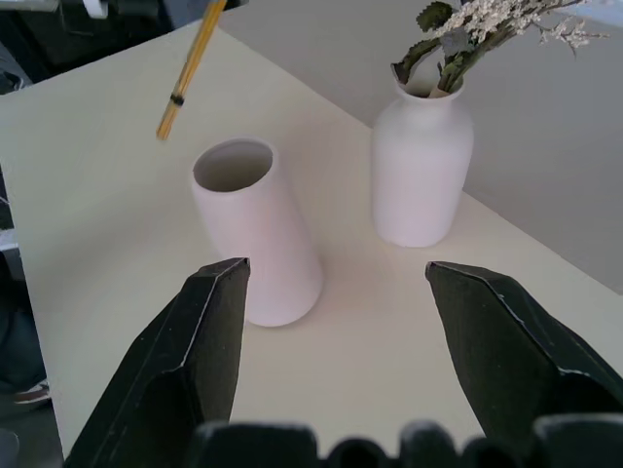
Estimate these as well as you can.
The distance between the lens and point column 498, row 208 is 366 mm.
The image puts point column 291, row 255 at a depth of 262 mm.
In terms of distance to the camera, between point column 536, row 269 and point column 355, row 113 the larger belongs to point column 355, row 113.
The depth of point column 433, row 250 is 344 mm.
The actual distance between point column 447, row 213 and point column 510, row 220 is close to 79 mm.
